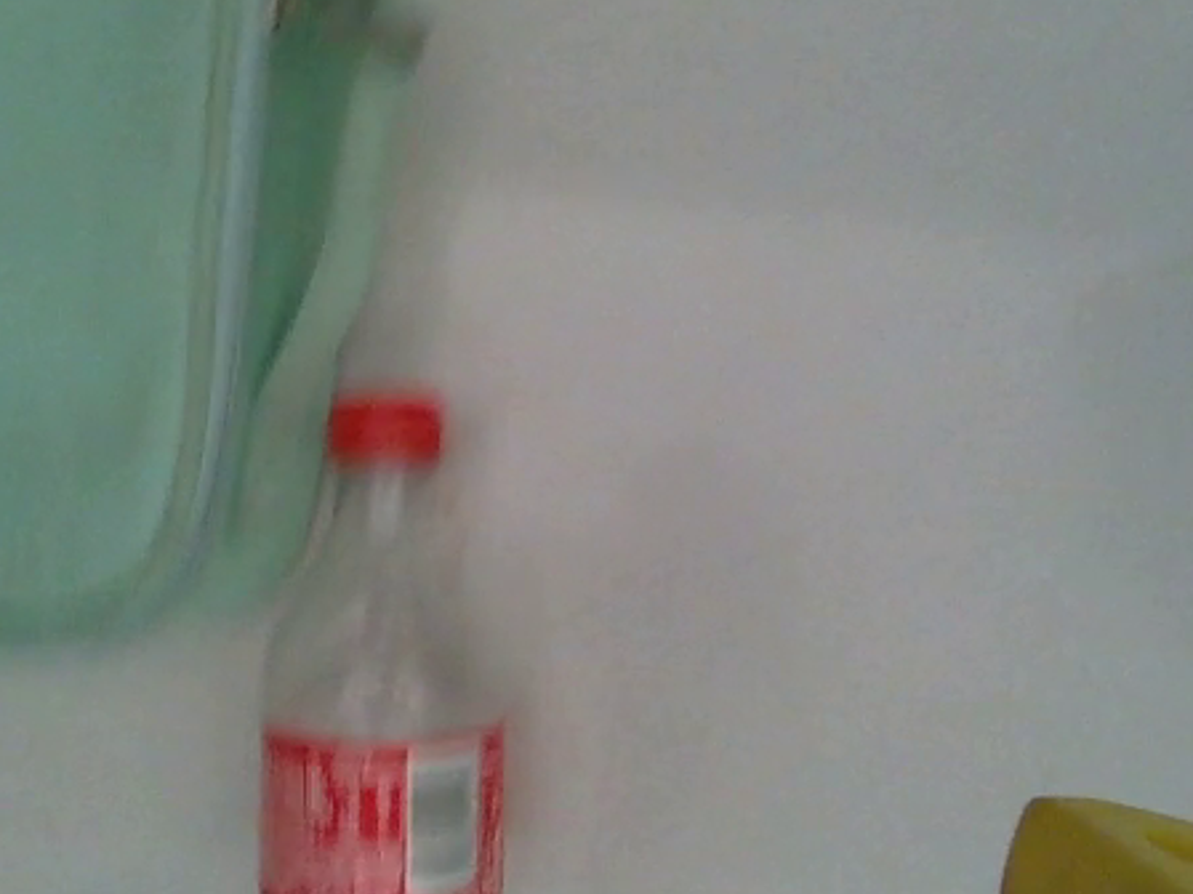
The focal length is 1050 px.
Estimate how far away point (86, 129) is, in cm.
22.5
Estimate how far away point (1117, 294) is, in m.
0.27
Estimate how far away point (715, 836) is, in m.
0.28
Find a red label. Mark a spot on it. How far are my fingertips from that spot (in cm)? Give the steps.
Where the fingertips would meet: at (479, 856), depth: about 9.4 cm
Red label: at (382, 834), depth: about 23.8 cm
Forward = object depth - fingertip depth = 23.8 - 9.4 = 14.4 cm
Right of the fingertips: about -2.0 cm
Down from the fingertips: about 4.9 cm
Distance = sqrt(forward^2 + right^2 + down^2) = sqrt(14.4^2 + (-2.0)^2 + 4.9^2) = 15.3 cm
